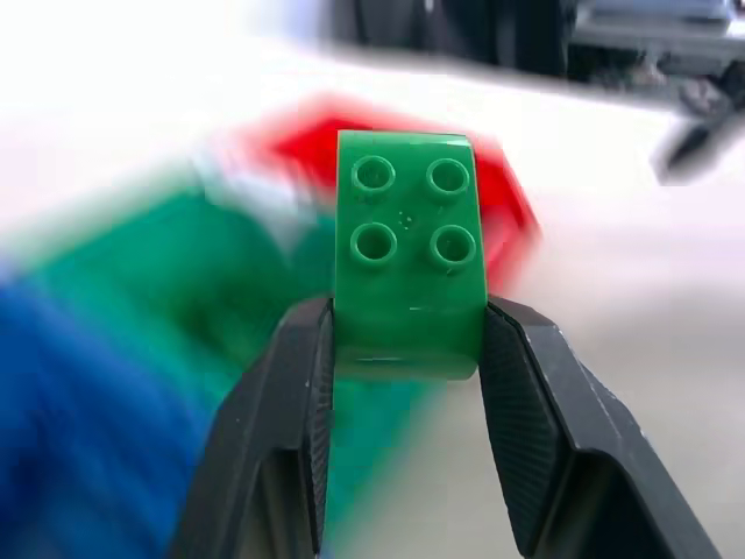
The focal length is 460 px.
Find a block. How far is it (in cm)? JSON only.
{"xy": [410, 290], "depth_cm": 9.0}
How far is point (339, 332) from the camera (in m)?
0.09
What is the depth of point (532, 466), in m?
0.06
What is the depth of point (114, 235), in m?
0.21
